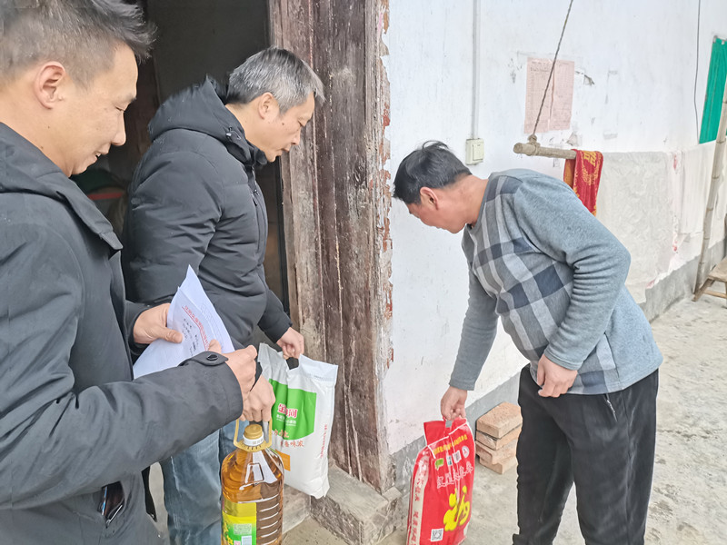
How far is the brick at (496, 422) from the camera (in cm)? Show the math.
Endpoints: (476, 430), (517, 405)
True span ≈ 22.5 cm
Apparent span = √((517 − 476)² + (430 − 405)²) = 48 px
Focal length ≈ 550 px
Distance = focal length × true span / apparent span = 550 × 22.5 / 48 = 257.8 cm
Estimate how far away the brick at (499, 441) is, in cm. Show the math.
Endpoints: (475, 437), (519, 433)
True span ≈ 20.6 cm
Apparent span = √((519 − 475)² + (437 − 433)²) = 44 px
Distance = focal length × true span / apparent span = 550 × 20.6 / 44 = 257.5 cm
